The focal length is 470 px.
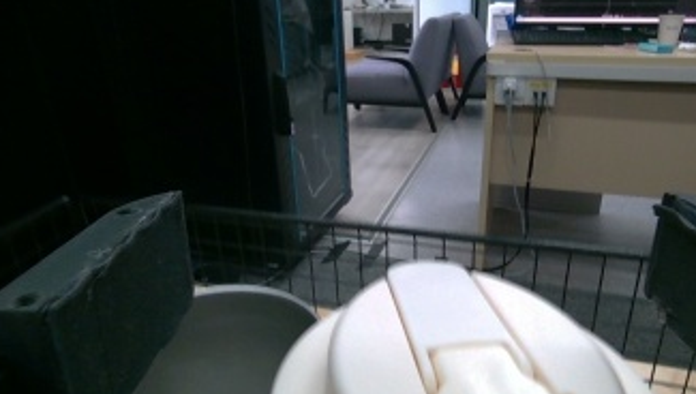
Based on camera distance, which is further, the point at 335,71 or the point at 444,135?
the point at 444,135

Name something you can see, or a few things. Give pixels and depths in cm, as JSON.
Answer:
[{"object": "grey armchair", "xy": [407, 71], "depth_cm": 294.4}, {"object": "beige desk", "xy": [664, 135], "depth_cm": 122.6}, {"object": "dark cabinet", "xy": [300, 71], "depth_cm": 146.0}]

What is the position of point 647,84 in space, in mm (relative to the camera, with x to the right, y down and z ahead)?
(810, -303, 1190)

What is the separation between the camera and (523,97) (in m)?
1.30

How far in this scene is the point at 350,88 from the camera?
3.05 m

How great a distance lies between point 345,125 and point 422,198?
52.4 centimetres

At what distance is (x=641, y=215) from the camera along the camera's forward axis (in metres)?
1.86

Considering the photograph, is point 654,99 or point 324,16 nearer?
point 654,99

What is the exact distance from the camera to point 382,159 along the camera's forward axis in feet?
8.55

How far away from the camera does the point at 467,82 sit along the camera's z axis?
3.23m

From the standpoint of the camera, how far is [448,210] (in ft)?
6.53

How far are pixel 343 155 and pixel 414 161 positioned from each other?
773mm

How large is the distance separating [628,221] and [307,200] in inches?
51.02

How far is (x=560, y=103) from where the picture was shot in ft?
4.21

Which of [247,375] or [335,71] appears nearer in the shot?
[247,375]

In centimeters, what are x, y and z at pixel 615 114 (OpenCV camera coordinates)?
(75.1, -23.1, 124.7)

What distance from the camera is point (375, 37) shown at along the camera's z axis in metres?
4.37

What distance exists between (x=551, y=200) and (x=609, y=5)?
80.2 centimetres
